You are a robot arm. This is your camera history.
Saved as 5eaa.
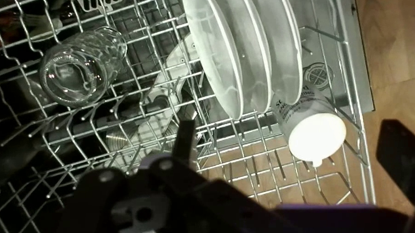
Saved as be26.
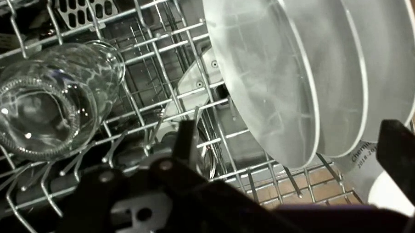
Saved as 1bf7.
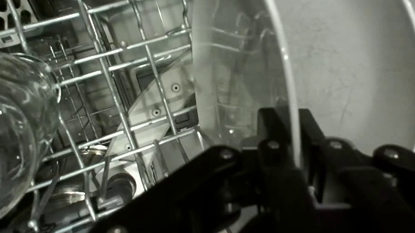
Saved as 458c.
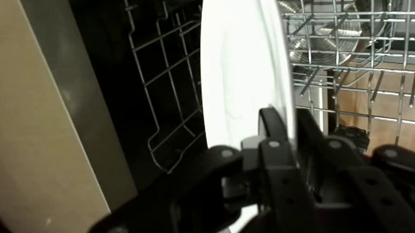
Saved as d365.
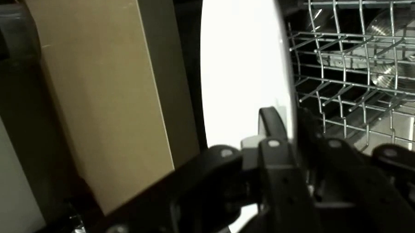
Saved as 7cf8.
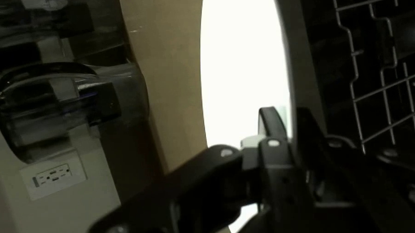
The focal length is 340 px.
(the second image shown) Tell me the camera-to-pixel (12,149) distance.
24.7 centimetres

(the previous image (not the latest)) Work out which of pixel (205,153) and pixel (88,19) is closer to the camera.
pixel (205,153)

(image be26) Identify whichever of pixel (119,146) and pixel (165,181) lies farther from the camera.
pixel (119,146)

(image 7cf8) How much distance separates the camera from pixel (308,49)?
27.0 centimetres

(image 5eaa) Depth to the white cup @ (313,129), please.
44.2 centimetres

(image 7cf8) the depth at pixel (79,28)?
67.6 centimetres

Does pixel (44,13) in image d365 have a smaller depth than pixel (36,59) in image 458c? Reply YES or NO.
NO

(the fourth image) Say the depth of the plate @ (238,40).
21.5 centimetres

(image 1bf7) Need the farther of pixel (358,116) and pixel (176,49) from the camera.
pixel (176,49)

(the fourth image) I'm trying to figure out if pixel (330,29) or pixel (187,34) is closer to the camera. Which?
pixel (330,29)

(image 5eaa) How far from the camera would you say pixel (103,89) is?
40.5 centimetres

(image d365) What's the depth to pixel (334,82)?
56.3 centimetres

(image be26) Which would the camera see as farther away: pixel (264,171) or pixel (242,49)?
pixel (264,171)

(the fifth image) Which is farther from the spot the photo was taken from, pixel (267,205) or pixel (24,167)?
pixel (24,167)

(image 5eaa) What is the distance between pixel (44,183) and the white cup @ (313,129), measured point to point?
47.5 centimetres

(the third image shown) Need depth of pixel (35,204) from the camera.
29.9 centimetres

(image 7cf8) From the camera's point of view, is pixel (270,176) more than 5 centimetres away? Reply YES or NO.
YES

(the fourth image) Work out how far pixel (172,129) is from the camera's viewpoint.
58.5 centimetres

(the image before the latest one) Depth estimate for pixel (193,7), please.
46.8 centimetres

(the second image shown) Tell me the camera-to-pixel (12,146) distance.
24.6 centimetres

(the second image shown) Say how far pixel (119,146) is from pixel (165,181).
33.0 centimetres

